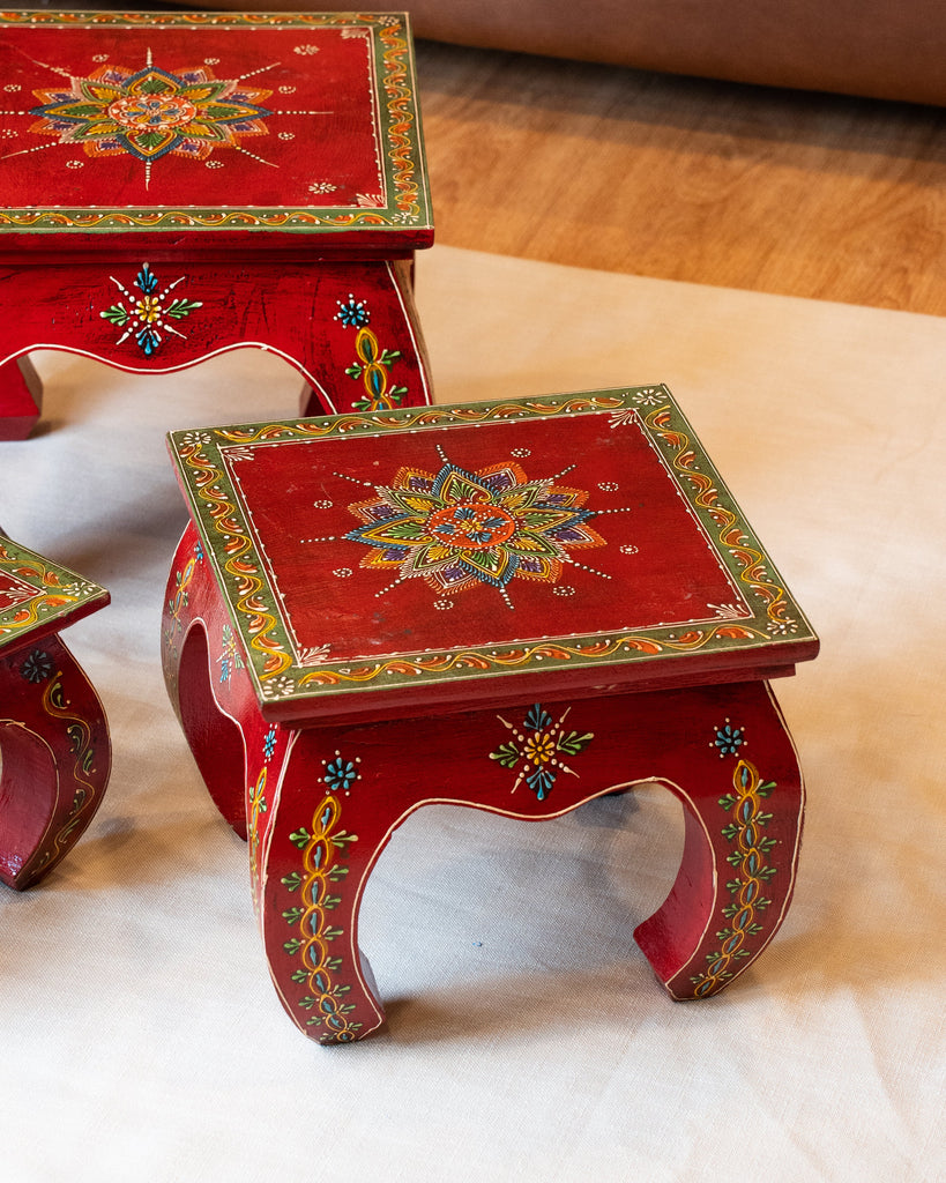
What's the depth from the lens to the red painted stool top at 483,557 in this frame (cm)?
116.5 cm
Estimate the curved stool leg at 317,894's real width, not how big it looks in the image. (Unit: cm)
5.2 cm
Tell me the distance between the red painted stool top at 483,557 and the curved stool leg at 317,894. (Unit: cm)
19.1 cm
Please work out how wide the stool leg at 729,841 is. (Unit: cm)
5.8 cm
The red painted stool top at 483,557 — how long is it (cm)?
29.5 cm
